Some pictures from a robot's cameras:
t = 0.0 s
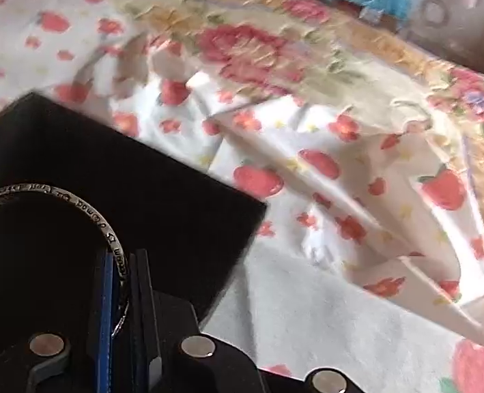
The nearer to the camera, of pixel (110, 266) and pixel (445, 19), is pixel (110, 266).
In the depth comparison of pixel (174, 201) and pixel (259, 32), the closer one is pixel (174, 201).
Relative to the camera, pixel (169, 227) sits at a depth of 18.2 cm.
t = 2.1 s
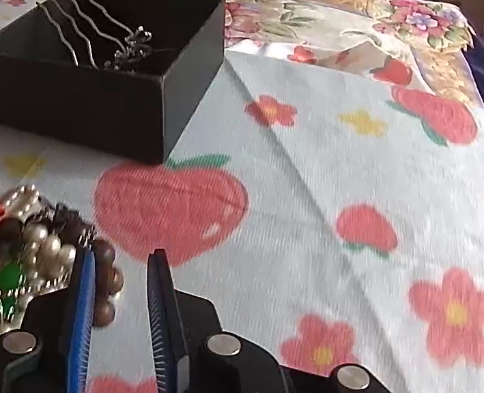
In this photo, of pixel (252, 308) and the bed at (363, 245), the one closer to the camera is pixel (252, 308).
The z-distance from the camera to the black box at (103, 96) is 20.4 cm.
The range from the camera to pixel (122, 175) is 22.5 cm.
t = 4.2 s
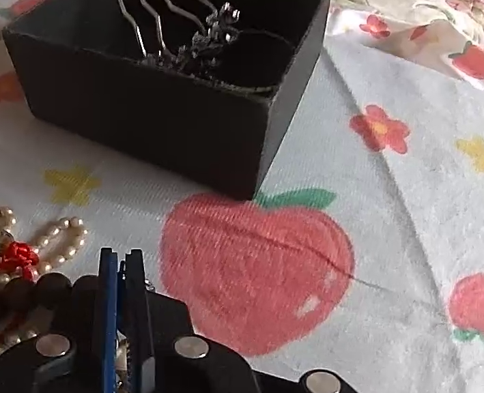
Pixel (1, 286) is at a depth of 13.6 cm.
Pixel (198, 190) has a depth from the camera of 18.6 cm.
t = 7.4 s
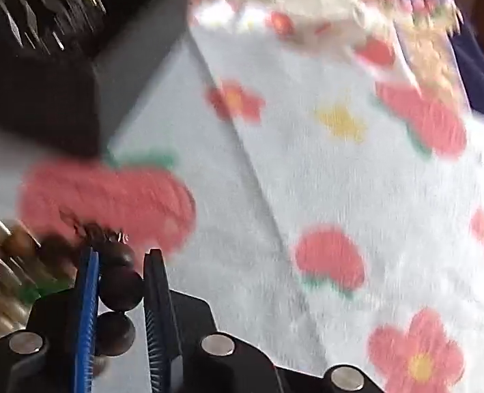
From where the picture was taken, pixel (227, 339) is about 8.3 cm away.
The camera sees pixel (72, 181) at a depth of 18.4 cm.
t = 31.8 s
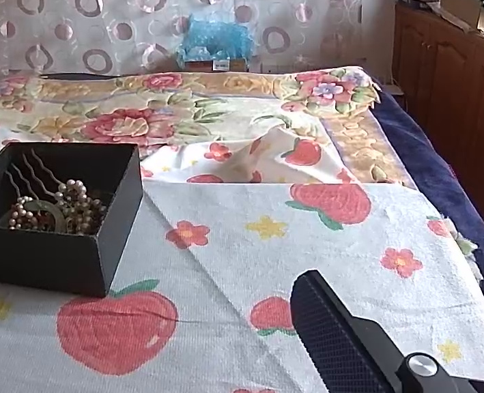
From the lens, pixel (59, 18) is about 189.0 cm away.
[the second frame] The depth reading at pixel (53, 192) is 20.9 cm.
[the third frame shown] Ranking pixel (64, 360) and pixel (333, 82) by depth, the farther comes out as pixel (333, 82).
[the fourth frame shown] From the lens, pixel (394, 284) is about 18.9 cm away.
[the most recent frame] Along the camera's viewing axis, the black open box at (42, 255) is 25.6 cm out.
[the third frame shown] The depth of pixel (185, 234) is 17.1 cm.
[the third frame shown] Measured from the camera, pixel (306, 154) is 20.4 cm away.
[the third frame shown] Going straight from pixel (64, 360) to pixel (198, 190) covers 12.0 cm.
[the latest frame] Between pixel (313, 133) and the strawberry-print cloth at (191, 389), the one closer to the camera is the strawberry-print cloth at (191, 389).
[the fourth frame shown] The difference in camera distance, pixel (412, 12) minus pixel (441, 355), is 89.1 cm.
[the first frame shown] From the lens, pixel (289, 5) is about 114.6 cm away.
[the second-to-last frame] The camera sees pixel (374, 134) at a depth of 25.1 cm.
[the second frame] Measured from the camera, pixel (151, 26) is 29.4 cm away.
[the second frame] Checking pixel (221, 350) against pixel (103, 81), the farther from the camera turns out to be pixel (103, 81).
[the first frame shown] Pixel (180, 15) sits 99.9 cm from the camera.
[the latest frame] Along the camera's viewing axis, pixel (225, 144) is 103.7 cm out.
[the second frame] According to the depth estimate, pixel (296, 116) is 27.9 cm from the camera.
